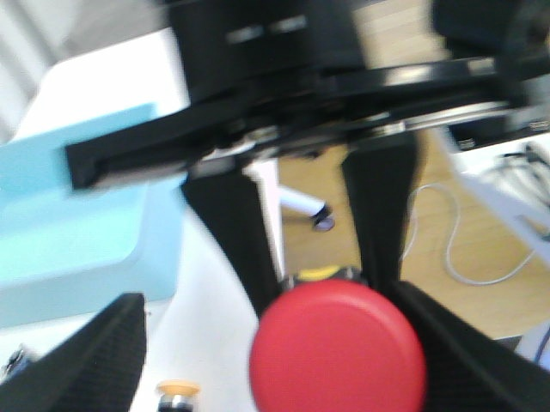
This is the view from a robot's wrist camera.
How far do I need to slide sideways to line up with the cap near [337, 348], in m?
0.013 m to the right, approximately.

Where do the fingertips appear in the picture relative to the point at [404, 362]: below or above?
In the picture, the fingertips are above the point at [404, 362].

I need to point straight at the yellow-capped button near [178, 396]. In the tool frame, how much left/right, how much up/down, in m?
Move the gripper 0.071 m to the left and 0.188 m down.

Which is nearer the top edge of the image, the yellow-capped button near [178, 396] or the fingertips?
The fingertips are closer to the top edge than the yellow-capped button near [178, 396].

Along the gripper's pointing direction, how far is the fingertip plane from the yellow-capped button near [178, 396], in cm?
15.1 cm in the pointing direction.

